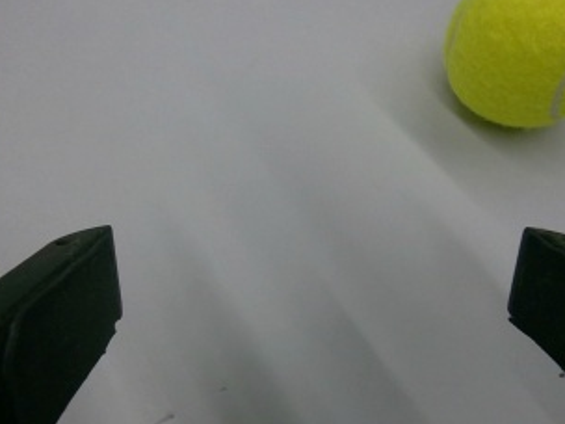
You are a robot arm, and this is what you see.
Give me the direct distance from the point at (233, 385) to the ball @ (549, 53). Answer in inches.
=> approximately 5.9 in
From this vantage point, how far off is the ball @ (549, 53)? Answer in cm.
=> approximately 13.3 cm
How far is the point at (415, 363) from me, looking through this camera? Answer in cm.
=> approximately 13.4 cm
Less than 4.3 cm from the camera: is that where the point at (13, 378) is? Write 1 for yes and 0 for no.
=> 0
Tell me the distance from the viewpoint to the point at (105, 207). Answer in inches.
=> approximately 6.1 in
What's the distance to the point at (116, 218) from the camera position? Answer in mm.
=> approximately 153 mm
